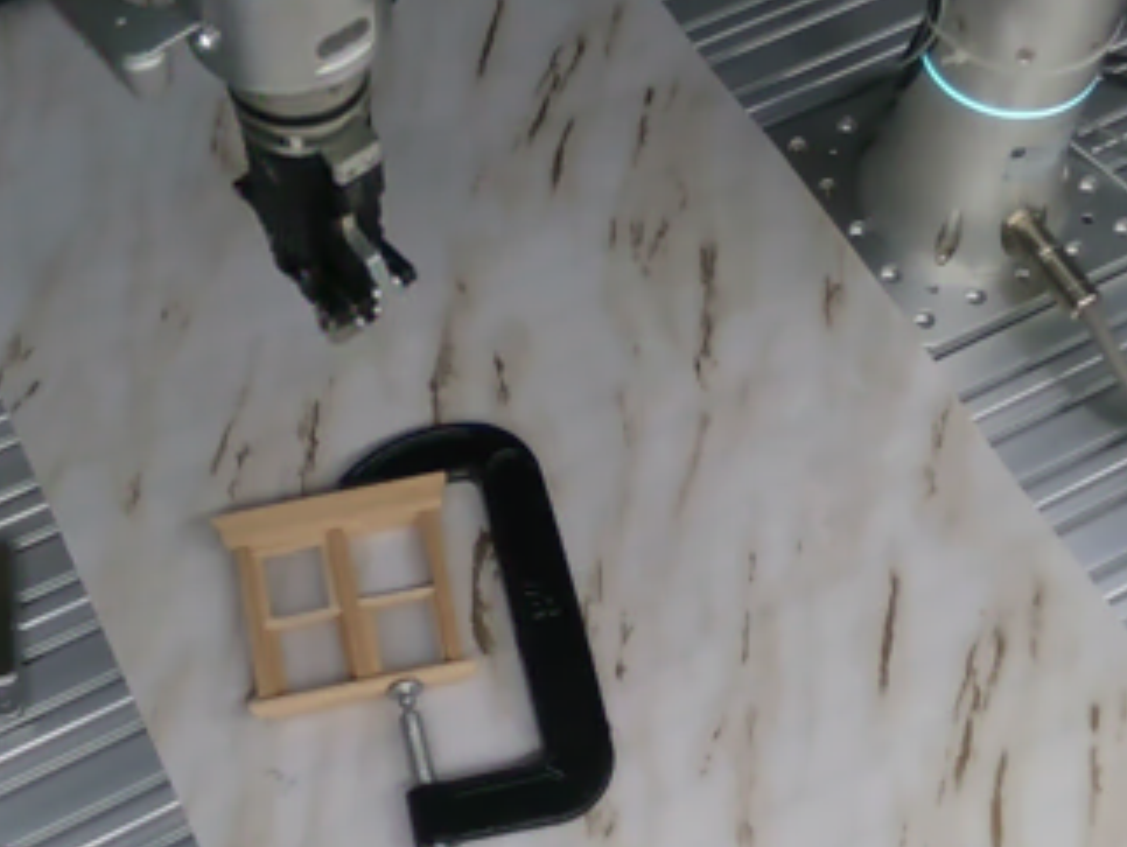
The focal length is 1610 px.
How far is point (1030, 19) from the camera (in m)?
1.001
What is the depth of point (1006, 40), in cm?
102.1
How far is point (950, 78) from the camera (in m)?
1.076
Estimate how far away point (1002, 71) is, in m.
1.043
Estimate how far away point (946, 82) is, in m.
1.082
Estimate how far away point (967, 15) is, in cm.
102.7
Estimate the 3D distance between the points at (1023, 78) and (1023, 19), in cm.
5.1
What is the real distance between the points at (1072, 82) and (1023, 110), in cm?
3.5
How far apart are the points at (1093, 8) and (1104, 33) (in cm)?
3.7
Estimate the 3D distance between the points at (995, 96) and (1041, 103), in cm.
3.1
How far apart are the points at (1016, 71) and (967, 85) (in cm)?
3.8
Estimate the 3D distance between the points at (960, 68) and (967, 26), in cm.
3.5
